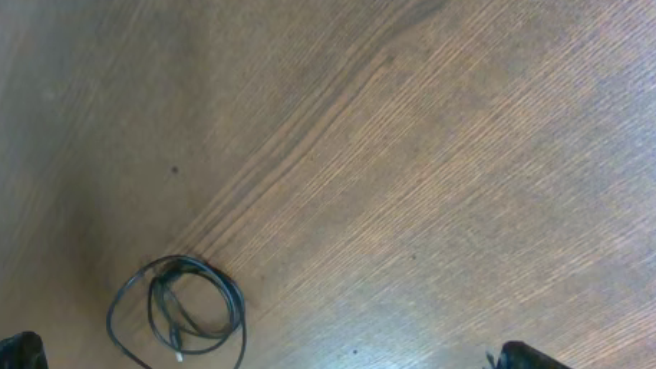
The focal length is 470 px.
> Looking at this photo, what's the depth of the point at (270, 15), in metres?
0.330m
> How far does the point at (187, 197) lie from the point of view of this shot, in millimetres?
400mm
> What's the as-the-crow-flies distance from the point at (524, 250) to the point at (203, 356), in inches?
12.2in
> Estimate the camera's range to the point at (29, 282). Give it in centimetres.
50.8cm
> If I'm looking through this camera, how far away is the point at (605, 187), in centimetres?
30.1cm
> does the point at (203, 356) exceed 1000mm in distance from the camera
no
